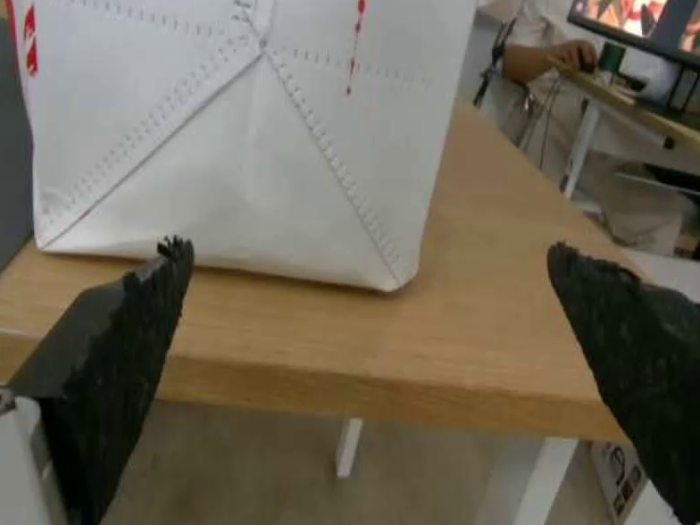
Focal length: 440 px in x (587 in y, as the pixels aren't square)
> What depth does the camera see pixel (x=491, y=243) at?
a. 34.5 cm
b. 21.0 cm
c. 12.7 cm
a
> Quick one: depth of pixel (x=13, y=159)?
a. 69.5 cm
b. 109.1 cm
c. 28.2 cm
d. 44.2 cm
c
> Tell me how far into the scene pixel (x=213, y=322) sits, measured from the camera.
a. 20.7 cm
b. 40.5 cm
a
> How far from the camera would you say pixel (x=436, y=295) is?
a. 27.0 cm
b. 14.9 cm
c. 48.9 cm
a
